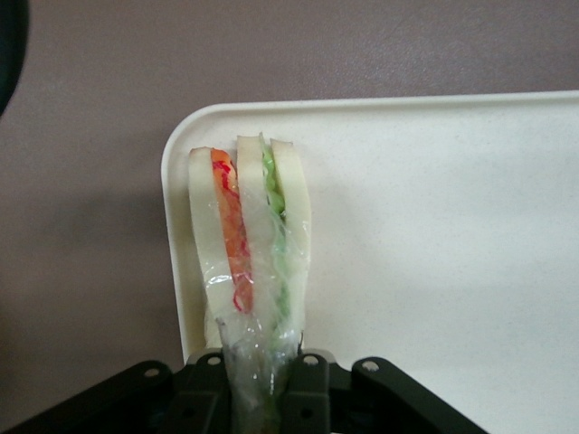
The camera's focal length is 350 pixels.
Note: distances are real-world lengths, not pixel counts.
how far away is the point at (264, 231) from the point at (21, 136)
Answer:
14.8 centimeters.
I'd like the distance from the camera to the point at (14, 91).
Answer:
18.0 centimeters.
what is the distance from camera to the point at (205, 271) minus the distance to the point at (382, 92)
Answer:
-4.1 centimeters.
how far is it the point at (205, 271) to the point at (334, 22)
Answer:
13.3 centimeters.
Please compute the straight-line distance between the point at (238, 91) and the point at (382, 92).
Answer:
7.3 centimeters.
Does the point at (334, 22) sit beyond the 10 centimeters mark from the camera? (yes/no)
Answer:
Yes.
